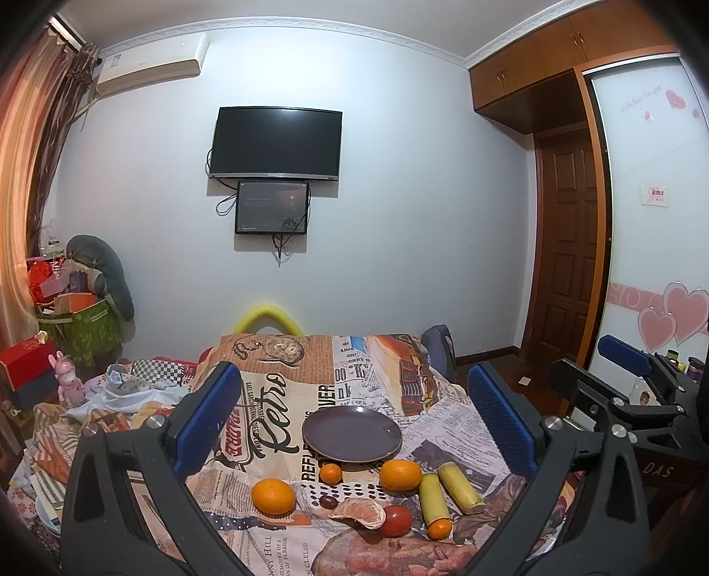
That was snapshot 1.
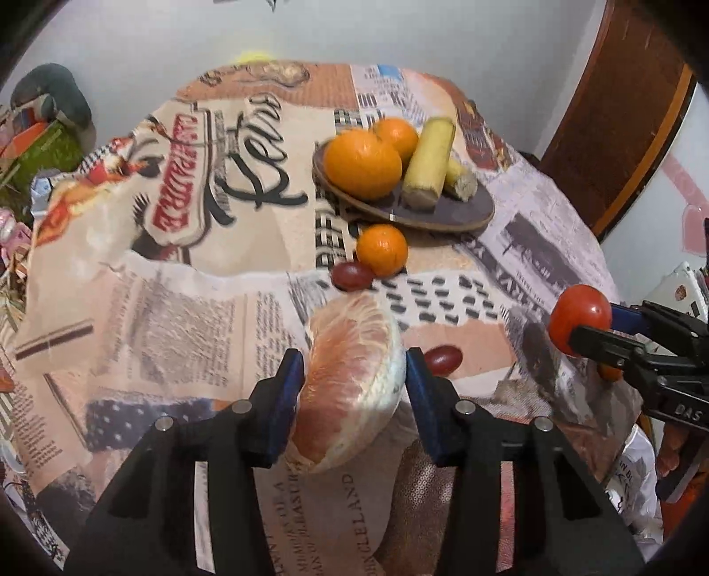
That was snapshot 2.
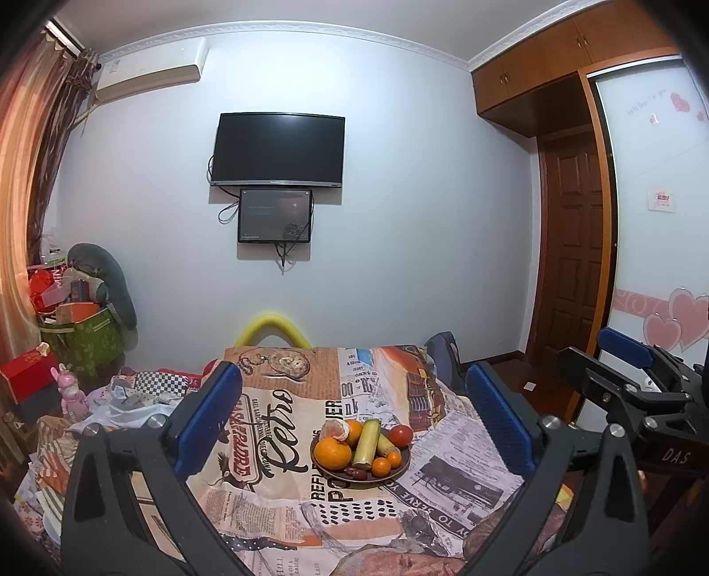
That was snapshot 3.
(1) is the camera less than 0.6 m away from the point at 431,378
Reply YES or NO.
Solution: NO
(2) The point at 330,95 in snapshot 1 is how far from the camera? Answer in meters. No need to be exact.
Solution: 1.4 m
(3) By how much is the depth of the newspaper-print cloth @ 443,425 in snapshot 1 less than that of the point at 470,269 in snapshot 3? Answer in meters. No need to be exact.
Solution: 1.3 m
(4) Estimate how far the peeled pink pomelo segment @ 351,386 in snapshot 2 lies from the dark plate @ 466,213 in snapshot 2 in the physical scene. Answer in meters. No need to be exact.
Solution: 0.2 m
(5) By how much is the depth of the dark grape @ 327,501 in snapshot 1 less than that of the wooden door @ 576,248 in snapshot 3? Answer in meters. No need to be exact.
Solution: 1.3 m
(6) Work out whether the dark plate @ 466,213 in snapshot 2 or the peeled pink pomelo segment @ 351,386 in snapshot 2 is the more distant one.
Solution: the dark plate
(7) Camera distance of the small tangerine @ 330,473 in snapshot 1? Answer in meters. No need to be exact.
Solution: 0.4 m
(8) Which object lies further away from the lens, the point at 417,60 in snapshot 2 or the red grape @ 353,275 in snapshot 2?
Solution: the point at 417,60 in snapshot 2
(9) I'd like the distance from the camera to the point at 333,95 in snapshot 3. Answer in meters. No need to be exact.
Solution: 1.4 m
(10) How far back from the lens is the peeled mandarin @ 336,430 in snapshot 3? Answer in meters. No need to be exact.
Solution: 0.4 m
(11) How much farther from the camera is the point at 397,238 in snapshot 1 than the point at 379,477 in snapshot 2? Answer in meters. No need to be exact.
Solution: 1.6 m
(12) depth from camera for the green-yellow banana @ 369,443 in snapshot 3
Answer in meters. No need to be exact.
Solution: 0.4 m
